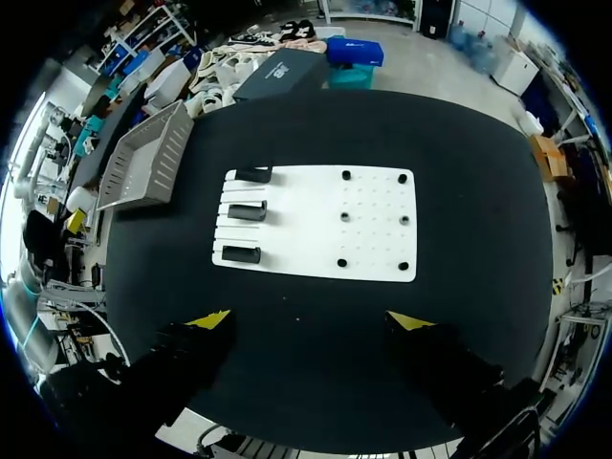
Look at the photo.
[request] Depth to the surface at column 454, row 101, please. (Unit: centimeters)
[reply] 102.5
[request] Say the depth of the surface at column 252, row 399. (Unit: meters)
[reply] 0.256
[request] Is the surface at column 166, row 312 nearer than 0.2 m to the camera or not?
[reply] Nope
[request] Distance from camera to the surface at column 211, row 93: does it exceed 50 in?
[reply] Nope
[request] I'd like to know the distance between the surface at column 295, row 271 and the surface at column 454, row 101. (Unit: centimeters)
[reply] 183.5
